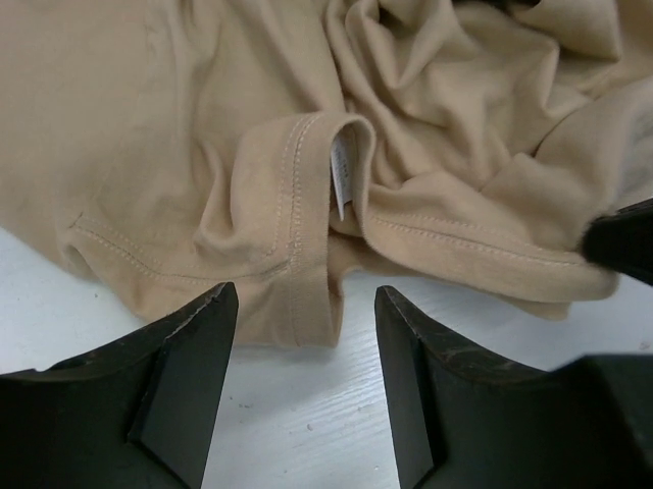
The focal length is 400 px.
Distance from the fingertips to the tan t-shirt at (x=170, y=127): 0.12 metres.
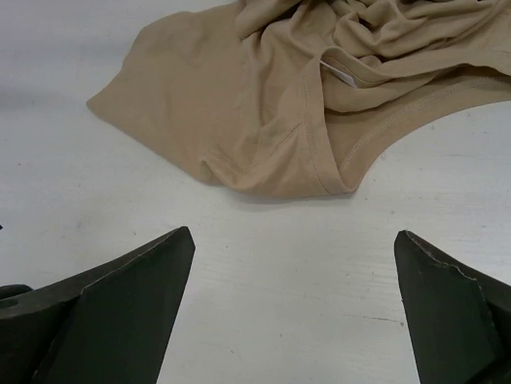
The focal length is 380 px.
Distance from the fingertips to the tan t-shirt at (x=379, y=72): 0.20 metres.
